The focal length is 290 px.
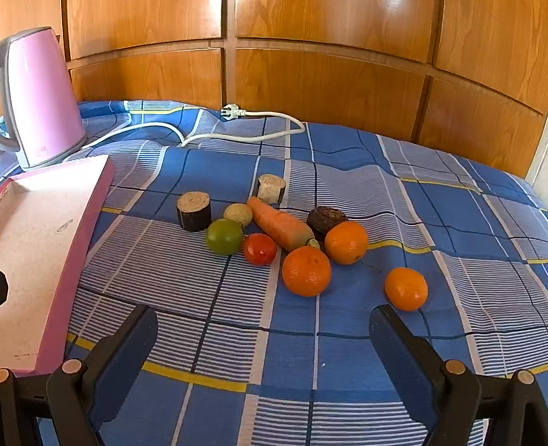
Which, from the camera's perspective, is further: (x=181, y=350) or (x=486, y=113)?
(x=486, y=113)

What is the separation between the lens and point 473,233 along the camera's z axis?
309 mm

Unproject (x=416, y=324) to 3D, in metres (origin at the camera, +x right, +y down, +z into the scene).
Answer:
(0.116, 0.082, 0.201)

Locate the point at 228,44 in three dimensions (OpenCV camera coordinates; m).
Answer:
(-0.082, -0.333, 0.454)

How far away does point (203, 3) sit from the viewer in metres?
0.396

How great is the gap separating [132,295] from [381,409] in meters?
0.204

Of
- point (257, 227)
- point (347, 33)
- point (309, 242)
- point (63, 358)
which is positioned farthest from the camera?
point (347, 33)

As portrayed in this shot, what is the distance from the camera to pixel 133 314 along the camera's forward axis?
9.6 cm

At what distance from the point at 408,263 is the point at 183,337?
217 millimetres

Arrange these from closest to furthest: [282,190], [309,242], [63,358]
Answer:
[63,358], [309,242], [282,190]

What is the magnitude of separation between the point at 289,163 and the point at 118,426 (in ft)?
1.139

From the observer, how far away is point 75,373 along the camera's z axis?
5.9 centimetres

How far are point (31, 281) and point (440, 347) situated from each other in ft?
1.189

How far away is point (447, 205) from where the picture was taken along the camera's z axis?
1.150ft

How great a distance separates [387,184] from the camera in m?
0.355

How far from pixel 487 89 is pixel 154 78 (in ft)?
2.304

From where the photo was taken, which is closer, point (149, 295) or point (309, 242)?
point (149, 295)

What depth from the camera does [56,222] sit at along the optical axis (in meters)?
0.259

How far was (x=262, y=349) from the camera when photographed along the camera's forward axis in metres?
0.182

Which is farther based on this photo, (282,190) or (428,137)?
(428,137)

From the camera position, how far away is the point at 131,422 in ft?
0.419

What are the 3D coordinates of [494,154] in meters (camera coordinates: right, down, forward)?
(0.530, -0.164, 0.517)

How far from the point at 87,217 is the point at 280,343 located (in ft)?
0.707
